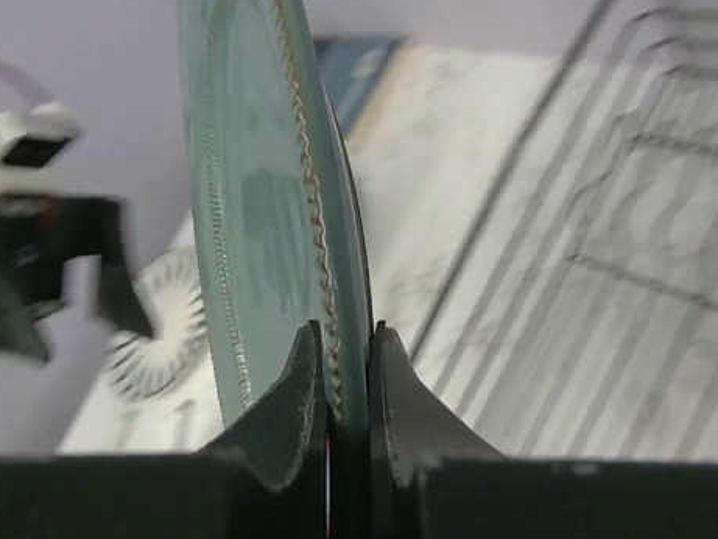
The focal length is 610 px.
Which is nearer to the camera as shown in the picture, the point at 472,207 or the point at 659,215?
the point at 659,215

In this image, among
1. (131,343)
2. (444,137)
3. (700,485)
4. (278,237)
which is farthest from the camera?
(131,343)

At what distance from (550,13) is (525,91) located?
0.103 m

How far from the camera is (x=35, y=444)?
2.895 ft

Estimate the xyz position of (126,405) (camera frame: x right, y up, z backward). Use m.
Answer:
(-0.290, -0.170, -0.763)

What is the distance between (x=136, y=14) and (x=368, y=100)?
35.3cm

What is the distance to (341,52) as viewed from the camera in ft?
2.450

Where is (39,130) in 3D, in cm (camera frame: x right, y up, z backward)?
(-23.3, 10.2, -43.9)

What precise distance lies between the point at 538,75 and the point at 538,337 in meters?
0.260

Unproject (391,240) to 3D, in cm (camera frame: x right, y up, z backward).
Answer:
(3.3, 2.9, -61.3)

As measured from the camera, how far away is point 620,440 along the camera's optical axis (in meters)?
0.426

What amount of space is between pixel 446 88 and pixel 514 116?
0.098 m

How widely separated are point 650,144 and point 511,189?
120 mm

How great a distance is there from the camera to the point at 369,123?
0.696 metres

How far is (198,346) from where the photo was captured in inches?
28.57

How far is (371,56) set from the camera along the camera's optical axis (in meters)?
0.713

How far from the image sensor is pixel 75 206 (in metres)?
0.483

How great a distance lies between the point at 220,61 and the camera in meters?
0.200

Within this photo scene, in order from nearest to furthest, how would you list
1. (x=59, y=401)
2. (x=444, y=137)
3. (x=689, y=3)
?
(x=689, y=3)
(x=444, y=137)
(x=59, y=401)

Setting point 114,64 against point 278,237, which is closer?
point 278,237

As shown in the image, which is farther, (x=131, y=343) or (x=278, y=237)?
(x=131, y=343)

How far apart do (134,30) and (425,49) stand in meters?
0.413

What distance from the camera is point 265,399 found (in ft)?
0.328
